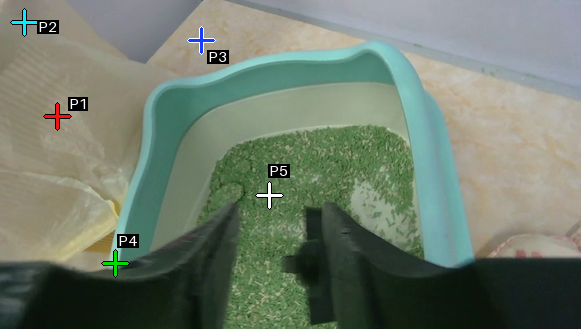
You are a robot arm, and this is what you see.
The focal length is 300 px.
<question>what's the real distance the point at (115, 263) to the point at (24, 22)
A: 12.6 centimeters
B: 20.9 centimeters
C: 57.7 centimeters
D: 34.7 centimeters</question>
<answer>B: 20.9 centimeters</answer>
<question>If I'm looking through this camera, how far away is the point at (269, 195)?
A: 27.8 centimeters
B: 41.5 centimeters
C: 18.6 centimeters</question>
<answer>B: 41.5 centimeters</answer>
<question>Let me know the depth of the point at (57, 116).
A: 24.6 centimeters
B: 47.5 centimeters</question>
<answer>A: 24.6 centimeters</answer>
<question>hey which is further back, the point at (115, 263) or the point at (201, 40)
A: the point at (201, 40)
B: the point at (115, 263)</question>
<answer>A: the point at (201, 40)</answer>
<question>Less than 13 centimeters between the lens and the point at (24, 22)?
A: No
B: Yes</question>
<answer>A: No</answer>
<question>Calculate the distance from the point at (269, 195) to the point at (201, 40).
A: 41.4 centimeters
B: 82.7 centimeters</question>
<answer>A: 41.4 centimeters</answer>
